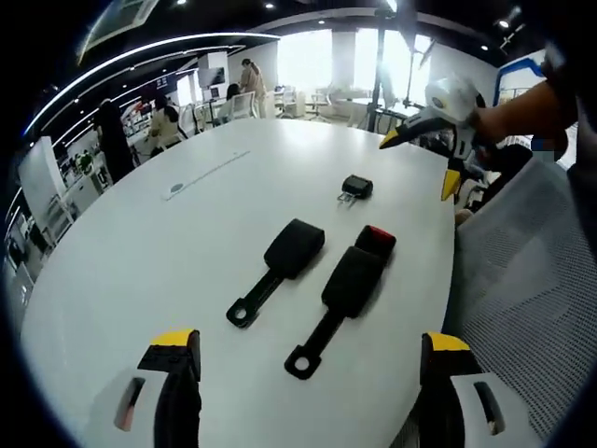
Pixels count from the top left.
**How far from the camera would you say the point at (310, 198) is (inches)? Roughly is fine. Digits only.**
13

**Find the distance between the point at (360, 163) and the camera. Report lengths in inches. Roughly is fine. Digits only.**
17

**The point at (156, 256) is how far from the camera (inches)? Roughly is fine. Digits only.**
9

**Tell me the distance from the viewpoint to the point at (338, 219). Report lengths in inches. Roughly is fine. Digits only.**
12

**What's the distance to the point at (409, 363) from the camera position (inches)? Roughly is fine. Digits only.**
6

**Which is the closer of the two, the point at (291, 356) or the point at (341, 201)?**
point at (291, 356)

